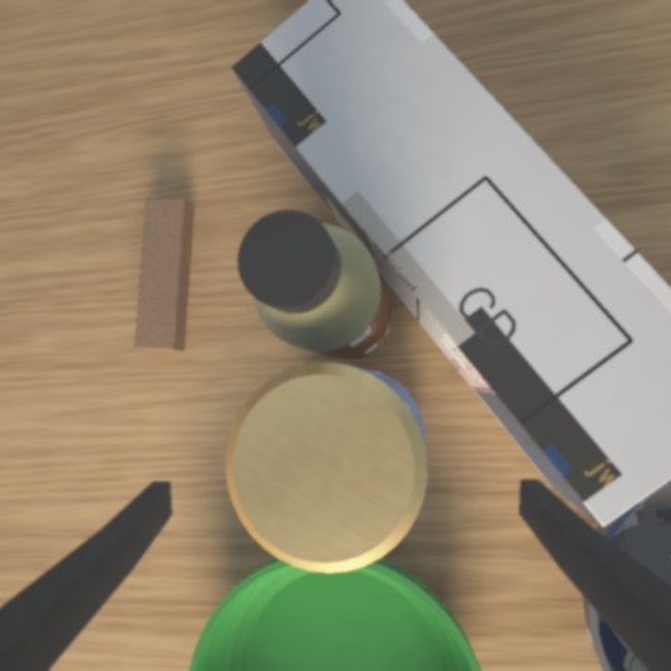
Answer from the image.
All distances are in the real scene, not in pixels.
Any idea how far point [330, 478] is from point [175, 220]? Roughly 0.20 meters
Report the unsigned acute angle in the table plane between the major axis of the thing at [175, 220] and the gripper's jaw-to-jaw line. Roughly 87°
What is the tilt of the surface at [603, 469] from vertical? Roughly 90°
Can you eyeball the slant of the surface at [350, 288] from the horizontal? Roughly 67°
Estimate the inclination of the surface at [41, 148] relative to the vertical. Roughly 90°
